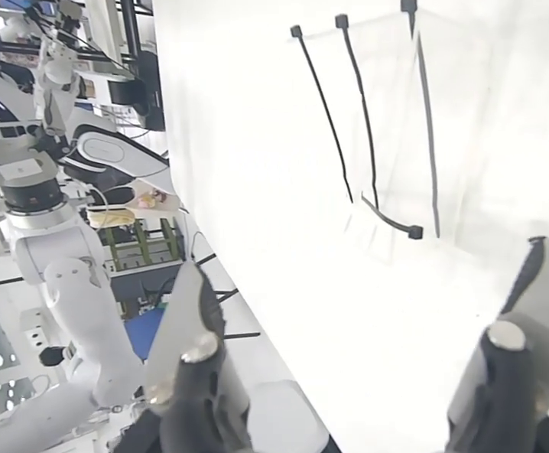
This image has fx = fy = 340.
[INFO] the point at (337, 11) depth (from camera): 0.199 meters.
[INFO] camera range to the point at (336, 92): 0.215 meters.
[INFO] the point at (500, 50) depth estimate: 0.111 meters.
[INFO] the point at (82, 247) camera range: 0.664 meters.
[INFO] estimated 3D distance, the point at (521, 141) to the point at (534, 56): 0.028 meters.
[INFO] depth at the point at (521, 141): 0.107 meters.
